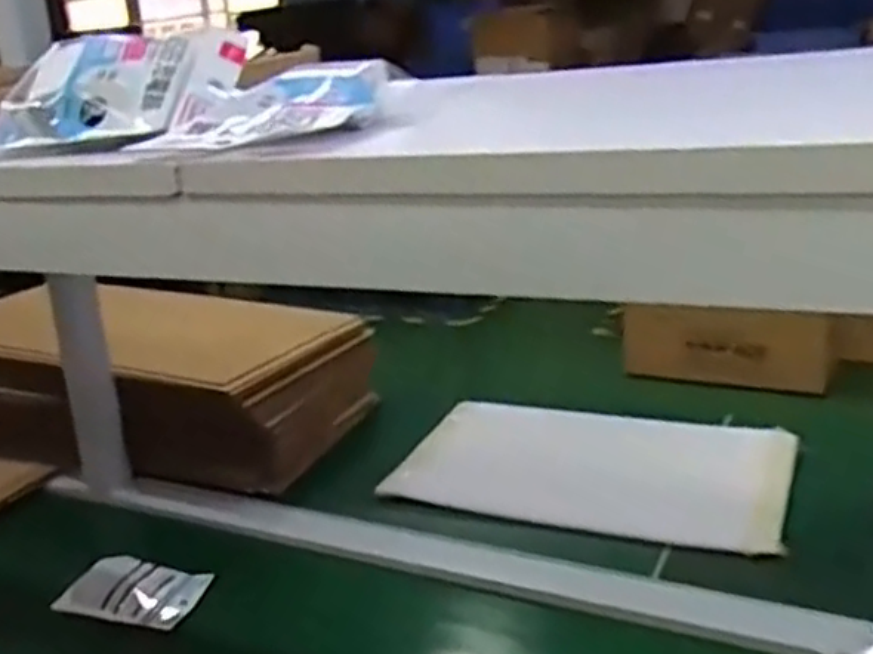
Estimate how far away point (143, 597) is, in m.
0.932
